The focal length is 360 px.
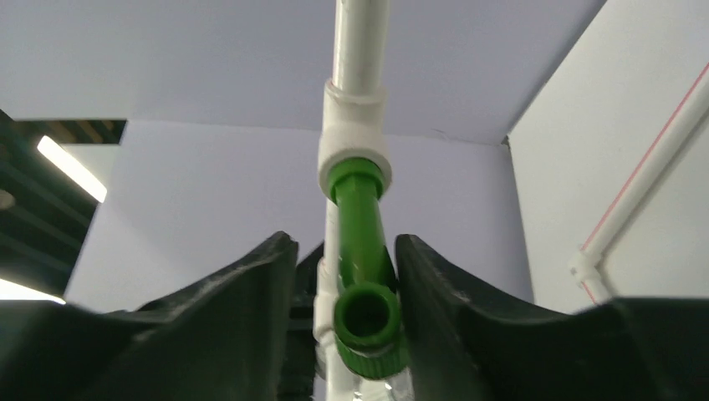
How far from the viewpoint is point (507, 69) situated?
712 mm

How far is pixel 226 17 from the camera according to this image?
62.7 centimetres

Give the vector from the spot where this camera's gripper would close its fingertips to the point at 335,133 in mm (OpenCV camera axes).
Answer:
(-5, -51, 28)

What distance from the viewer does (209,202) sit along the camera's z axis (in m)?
0.811

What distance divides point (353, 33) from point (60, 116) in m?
1.038

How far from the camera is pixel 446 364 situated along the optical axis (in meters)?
0.073

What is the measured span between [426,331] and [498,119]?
33.41 inches

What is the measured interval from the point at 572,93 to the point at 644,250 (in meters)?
0.305

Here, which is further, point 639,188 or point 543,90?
point 543,90

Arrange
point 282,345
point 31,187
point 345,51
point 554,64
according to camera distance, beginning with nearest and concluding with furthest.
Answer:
point 282,345, point 345,51, point 554,64, point 31,187

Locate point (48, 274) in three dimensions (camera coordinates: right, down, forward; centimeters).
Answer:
(-187.6, 46.8, 220.2)

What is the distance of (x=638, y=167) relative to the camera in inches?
17.48

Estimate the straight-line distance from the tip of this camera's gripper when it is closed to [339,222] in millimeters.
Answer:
14

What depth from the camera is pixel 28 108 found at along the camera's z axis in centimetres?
86.8

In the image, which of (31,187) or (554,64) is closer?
(554,64)

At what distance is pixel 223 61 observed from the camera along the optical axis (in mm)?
716

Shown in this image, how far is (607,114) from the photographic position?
0.530m

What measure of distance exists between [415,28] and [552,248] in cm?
46.6

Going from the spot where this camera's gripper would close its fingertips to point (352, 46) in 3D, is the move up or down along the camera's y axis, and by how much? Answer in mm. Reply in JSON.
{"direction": "up", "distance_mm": 90}

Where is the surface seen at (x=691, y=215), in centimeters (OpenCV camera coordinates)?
(37.0, 1.9, 38.9)

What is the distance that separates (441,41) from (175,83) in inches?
22.03

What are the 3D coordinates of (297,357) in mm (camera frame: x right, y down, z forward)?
(-54, 157, 356)

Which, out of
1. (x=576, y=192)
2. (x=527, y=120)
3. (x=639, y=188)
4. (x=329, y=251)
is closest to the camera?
(x=329, y=251)

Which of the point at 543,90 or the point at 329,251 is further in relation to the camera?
the point at 543,90

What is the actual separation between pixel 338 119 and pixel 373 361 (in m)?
0.117

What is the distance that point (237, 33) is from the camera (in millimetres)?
657

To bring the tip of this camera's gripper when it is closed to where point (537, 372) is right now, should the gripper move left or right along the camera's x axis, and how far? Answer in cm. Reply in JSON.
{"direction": "right", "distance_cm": 2.6}
